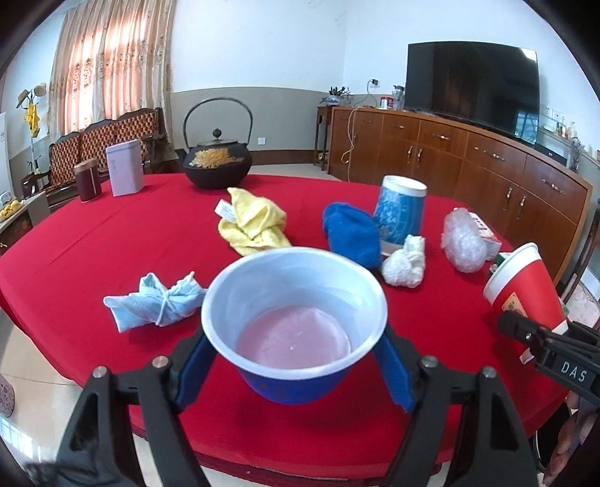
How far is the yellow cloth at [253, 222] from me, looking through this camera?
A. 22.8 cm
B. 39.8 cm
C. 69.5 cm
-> A
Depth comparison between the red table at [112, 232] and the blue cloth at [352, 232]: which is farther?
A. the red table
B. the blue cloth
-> A
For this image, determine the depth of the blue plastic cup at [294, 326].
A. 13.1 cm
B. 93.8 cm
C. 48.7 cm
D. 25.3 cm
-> A
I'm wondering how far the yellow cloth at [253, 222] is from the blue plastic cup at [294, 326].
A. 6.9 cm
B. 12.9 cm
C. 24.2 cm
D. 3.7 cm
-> B
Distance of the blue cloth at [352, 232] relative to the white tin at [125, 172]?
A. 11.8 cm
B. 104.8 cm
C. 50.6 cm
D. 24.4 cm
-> C
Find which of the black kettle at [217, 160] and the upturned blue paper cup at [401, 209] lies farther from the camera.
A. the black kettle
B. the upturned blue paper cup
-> A
